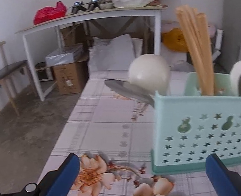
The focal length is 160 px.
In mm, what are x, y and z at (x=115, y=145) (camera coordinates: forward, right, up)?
(279, -11, -87)

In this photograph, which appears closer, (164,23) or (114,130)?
(114,130)

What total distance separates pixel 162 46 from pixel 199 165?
1588mm

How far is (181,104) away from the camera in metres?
0.147

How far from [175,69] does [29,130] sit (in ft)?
4.312

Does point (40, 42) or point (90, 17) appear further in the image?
point (40, 42)

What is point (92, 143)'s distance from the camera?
28.7cm

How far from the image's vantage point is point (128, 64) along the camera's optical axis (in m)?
1.529

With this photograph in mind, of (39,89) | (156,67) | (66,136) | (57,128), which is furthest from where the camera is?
(39,89)

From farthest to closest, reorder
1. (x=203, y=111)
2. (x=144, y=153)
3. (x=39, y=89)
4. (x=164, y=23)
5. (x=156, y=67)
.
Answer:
(x=164, y=23)
(x=39, y=89)
(x=144, y=153)
(x=156, y=67)
(x=203, y=111)

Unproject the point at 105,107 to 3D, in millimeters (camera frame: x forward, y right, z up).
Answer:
(386, -37, -23)

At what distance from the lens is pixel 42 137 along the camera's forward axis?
0.976 m

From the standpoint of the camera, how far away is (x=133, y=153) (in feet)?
0.846

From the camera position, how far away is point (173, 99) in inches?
5.71

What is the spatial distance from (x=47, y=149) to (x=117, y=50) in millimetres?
1061

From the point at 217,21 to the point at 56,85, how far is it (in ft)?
7.204

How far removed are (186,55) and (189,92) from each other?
62.76 inches

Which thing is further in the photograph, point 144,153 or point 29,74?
point 29,74

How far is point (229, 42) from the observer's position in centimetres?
149.2

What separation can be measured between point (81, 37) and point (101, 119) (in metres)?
1.807

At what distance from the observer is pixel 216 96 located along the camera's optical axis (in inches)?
5.43

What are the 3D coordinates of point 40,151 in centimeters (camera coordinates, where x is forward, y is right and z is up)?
(87.0, -53.1, -32.4)

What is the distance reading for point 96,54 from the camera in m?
1.381
